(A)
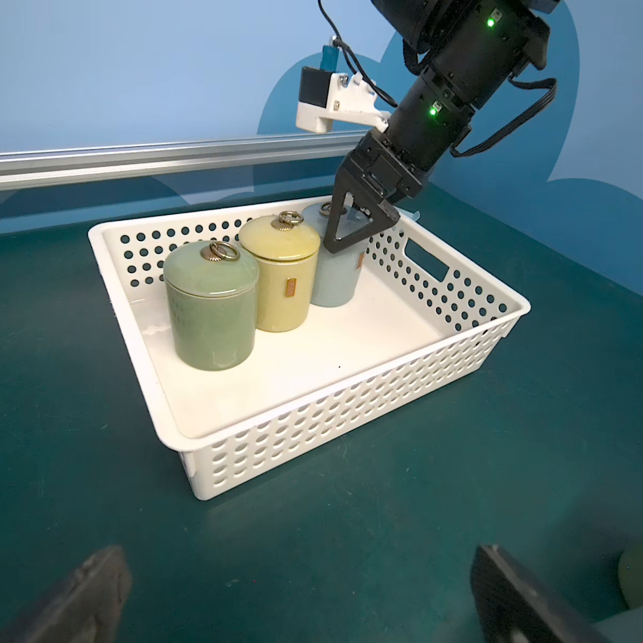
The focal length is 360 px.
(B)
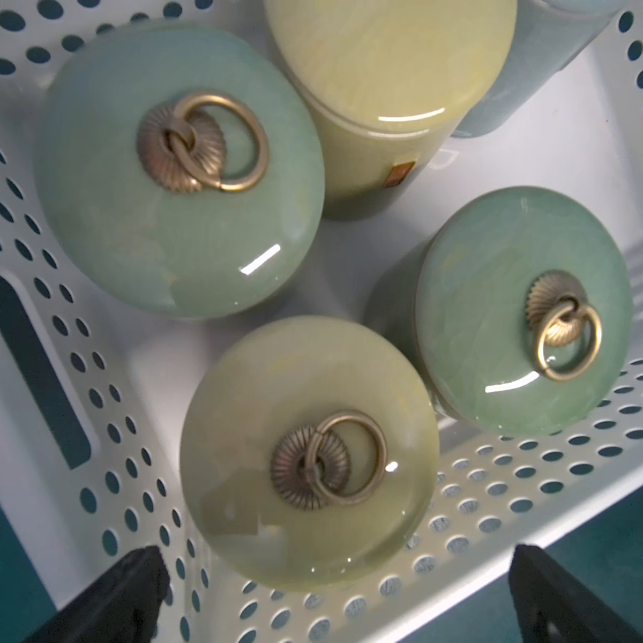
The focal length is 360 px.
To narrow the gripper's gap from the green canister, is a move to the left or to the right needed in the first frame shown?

left

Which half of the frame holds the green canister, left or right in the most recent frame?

right

